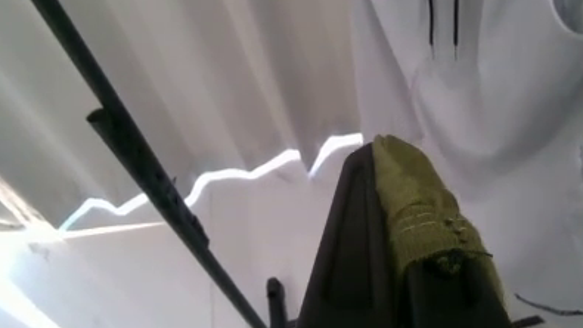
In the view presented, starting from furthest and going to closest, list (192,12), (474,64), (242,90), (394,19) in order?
(242,90) > (192,12) > (394,19) > (474,64)

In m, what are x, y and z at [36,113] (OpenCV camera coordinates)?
(-0.643, -0.129, 1.282)

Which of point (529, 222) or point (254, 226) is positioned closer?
point (529, 222)

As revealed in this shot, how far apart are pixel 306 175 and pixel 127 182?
0.53 m

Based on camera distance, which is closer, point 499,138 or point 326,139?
point 499,138

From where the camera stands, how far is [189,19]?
1165 mm

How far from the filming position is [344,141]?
4.840 ft

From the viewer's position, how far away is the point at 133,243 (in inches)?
56.42

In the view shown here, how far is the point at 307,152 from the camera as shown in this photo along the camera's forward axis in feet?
4.75

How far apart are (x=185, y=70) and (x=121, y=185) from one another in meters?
0.45

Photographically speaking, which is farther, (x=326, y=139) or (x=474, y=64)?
(x=326, y=139)

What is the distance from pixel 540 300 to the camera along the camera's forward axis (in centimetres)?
64.0

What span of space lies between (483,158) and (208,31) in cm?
82.7

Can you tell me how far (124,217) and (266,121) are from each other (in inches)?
20.87

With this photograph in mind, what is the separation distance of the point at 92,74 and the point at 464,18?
1.331 feet

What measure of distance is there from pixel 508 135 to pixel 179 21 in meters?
0.89

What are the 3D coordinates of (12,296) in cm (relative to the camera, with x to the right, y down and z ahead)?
(-77.8, 37.2, 141.2)

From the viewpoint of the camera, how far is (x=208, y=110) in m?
1.35

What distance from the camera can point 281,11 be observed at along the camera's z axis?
3.828 feet

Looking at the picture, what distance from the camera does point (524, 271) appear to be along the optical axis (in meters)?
0.62

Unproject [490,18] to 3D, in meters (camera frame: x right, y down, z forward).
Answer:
(0.185, -0.135, 0.427)

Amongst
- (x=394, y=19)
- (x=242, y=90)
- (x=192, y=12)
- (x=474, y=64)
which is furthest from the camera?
(x=242, y=90)

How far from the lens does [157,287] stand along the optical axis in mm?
1306
